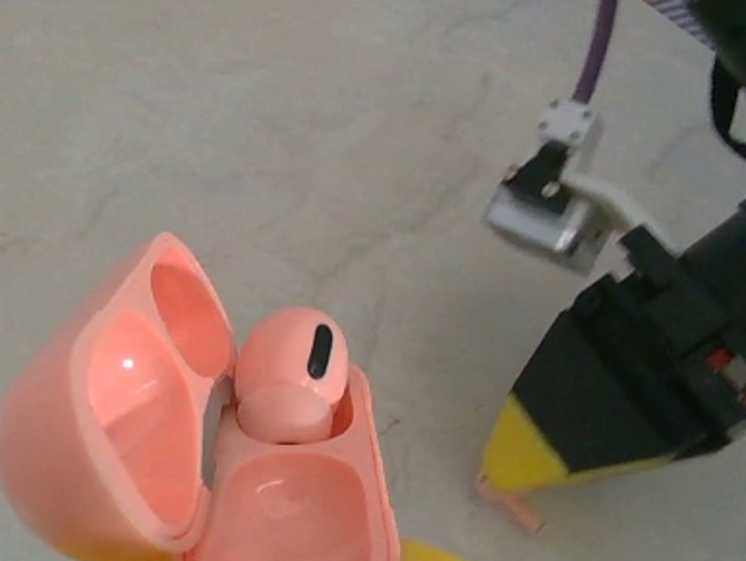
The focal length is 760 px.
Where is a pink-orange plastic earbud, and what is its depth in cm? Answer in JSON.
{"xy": [290, 380], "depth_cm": 9.3}
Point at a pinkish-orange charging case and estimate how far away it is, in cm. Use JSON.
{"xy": [286, 556], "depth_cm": 7.2}
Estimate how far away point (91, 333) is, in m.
0.07
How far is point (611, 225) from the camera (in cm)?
29.6
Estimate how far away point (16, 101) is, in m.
0.40
